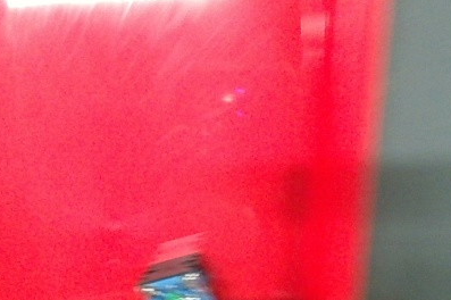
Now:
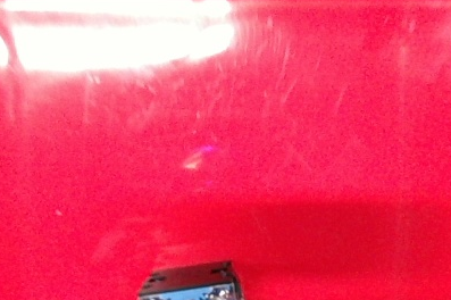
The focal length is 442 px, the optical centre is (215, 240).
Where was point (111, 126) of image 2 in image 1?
[5, 37]
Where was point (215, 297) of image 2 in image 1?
moved
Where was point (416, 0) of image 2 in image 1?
out of view
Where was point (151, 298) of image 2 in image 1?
moved
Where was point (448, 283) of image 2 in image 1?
[266, 153]
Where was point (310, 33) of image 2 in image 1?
out of view
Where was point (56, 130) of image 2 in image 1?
out of view
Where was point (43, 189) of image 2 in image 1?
out of view
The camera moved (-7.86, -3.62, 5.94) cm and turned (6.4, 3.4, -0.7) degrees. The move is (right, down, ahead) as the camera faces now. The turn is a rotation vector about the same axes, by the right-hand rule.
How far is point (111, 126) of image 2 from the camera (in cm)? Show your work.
Same point in image 1: (5, 37)
Lens distortion: small
Corrected for the turn = (5, 37) rotated by (-6.4, -3.4, 0.7) degrees = (-16, 86)
Disparity in x = -16 - 111 = -127 px
Pixels from centre = -16 - 215 = -231 px
Depth = (focal length * move right - pixels from centre * move ahead) / disparity = (442 * (-7.86) - (-231) * 5.94) / (-127) = (-3474.12 - (-1372.14)) / (-127) = -2101.98 / (-127) = 16.6 cm
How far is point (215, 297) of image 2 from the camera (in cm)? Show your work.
Same point in image 1: it moved, so can't triangulate
Estimated depth ~ 13.3 cm
